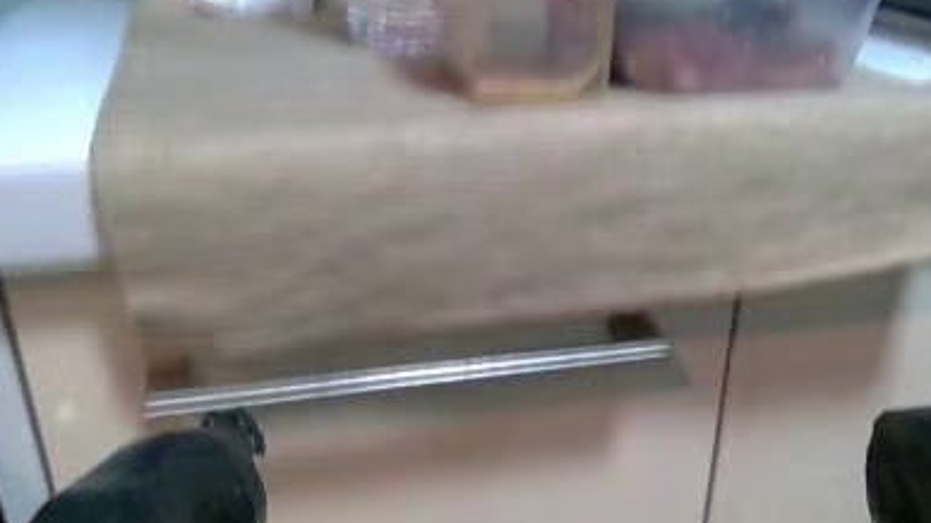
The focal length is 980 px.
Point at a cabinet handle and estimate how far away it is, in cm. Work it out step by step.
Pixel: (634, 337)
Endpoints: (148, 400), (657, 337)
Size in the image = √((657 − 148)² + (400 − 337)²) = 513 px
Actual size ≈ 20.0 cm
Distance from the camera = focal length × actual size / size in the image = 980 × 20.0 / 513 = 38.2 cm
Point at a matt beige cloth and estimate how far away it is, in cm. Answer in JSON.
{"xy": [298, 197], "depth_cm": 32.2}
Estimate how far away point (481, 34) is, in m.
0.355
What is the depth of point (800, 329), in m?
0.425
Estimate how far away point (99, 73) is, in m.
0.429
